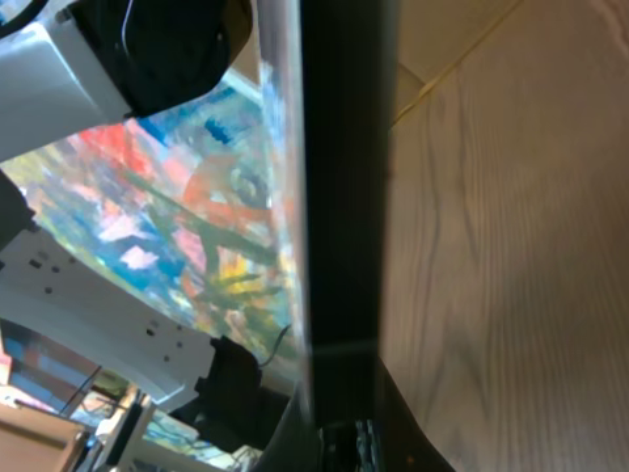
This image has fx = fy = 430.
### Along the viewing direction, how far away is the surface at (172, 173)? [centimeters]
105.7

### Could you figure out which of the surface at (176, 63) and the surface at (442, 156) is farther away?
surface at (442, 156)

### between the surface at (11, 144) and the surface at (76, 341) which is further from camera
surface at (76, 341)

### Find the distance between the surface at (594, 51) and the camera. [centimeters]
40.6

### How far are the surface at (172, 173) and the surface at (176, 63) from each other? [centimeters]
90.6

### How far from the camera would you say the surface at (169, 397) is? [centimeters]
39.0

